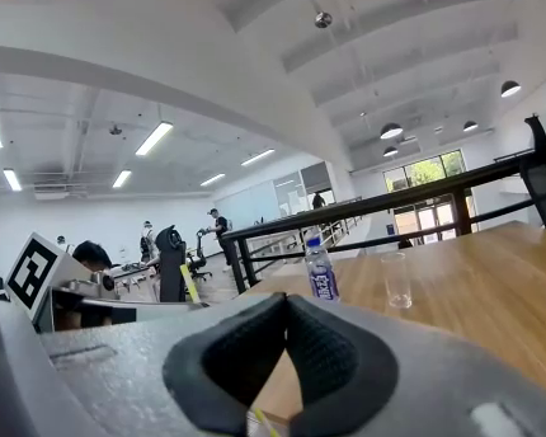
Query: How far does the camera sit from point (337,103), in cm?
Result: About 436.4 cm
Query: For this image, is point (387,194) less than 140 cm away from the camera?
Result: Yes
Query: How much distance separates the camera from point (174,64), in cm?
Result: About 127.7 cm
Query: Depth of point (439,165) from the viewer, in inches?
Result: About 191.4 in
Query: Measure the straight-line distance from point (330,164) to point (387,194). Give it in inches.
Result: About 192.0 in
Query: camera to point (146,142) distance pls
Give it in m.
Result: About 2.922 m
